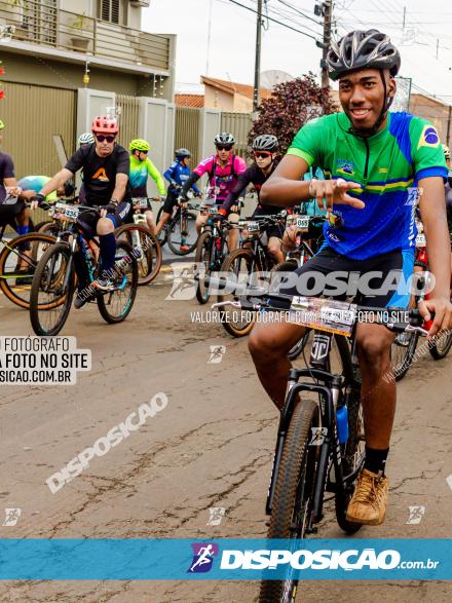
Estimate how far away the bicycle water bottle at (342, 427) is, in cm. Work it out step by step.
Edge pixels: (341, 405), (343, 443)
Physical size ≈ 17.0 cm
Size in pixels = √((343 − 341)² + (443 − 405)²) = 38 px
Focal length ≈ 890 px
Depth = focal length × physical size ÷ size in pixels = 890 × 17.0 ÷ 38 = 398.2 cm
